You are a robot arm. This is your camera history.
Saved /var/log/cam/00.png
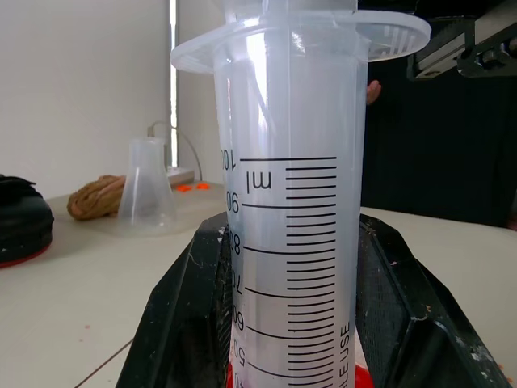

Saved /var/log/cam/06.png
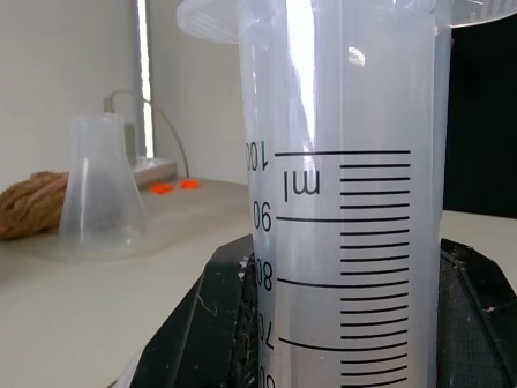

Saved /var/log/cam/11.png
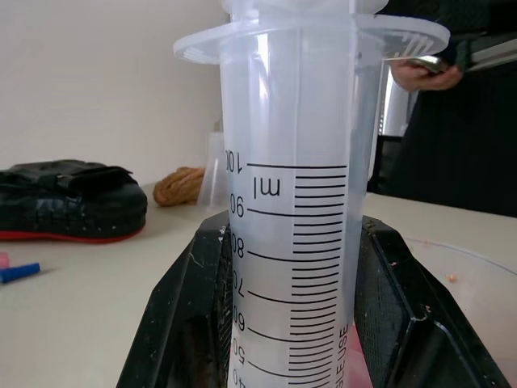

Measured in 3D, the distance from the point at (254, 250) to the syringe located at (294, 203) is 0.6 in.
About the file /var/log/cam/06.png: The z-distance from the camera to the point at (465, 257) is 3.0 in.
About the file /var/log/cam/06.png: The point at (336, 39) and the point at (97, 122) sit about 15.8 in from each other.
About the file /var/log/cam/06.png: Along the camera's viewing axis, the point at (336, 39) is 2.7 in out.
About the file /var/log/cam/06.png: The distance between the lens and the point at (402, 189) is 2.8 in.
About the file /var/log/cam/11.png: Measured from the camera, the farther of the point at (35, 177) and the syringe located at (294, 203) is the point at (35, 177).
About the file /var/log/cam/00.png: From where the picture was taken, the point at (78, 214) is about 18.7 in away.
